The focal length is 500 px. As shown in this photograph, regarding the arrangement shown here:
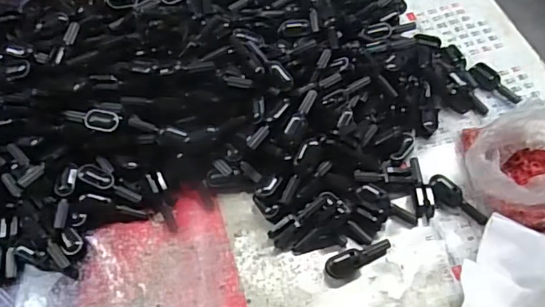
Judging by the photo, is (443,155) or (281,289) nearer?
(281,289)

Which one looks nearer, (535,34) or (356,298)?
(356,298)

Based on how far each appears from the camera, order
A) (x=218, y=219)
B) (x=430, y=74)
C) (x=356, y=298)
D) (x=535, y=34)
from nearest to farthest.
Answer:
(x=356, y=298), (x=218, y=219), (x=430, y=74), (x=535, y=34)

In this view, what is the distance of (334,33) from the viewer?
378mm

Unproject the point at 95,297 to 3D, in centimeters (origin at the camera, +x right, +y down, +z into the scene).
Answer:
(-10.7, 8.7, 30.4)

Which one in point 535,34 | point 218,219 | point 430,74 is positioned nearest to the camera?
point 218,219

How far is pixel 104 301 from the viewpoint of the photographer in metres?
0.302

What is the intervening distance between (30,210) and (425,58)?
0.294 metres

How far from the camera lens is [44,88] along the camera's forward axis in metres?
0.325

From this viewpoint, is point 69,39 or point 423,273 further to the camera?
point 69,39

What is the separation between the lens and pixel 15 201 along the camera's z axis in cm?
31.8

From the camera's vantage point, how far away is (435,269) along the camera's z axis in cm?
31.0

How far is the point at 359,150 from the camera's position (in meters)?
0.339

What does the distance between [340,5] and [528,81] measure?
15.9cm

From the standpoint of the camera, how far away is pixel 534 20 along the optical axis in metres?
0.437

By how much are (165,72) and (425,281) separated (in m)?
0.210

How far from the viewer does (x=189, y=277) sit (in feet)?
1.013

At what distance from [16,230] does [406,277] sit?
0.245 metres

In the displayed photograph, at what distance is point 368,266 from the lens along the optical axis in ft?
1.027

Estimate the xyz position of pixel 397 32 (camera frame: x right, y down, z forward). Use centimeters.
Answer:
(9.8, -9.4, 39.2)

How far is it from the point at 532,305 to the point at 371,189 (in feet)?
0.374

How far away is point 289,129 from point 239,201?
0.061m

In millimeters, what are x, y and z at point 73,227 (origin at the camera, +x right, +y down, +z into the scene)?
(-125, 47, 317)
